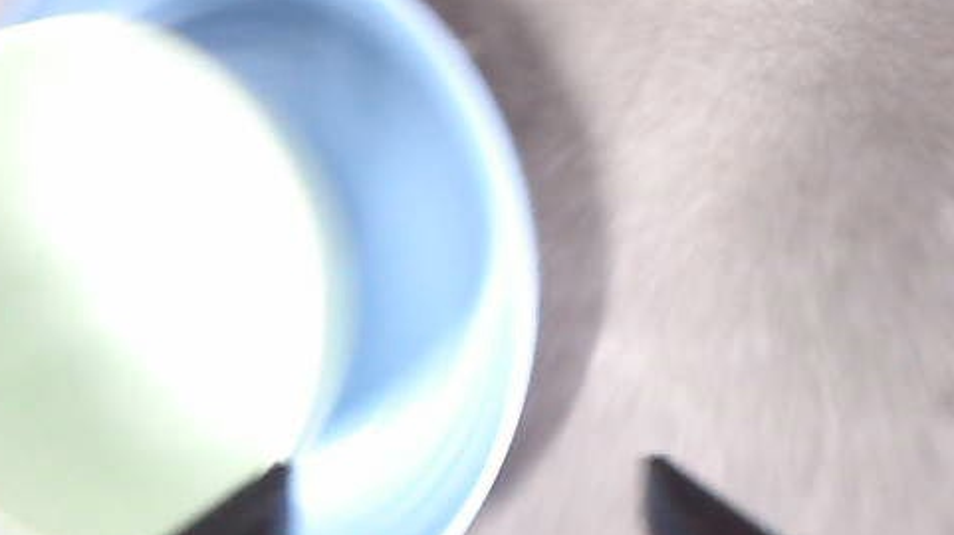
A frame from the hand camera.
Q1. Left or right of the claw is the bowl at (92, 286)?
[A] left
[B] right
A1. [A]

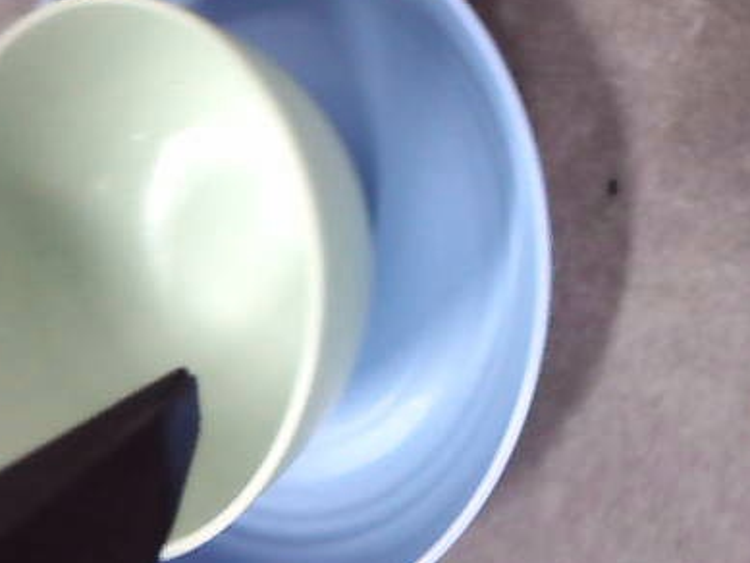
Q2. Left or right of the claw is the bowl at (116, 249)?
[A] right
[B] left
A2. [B]

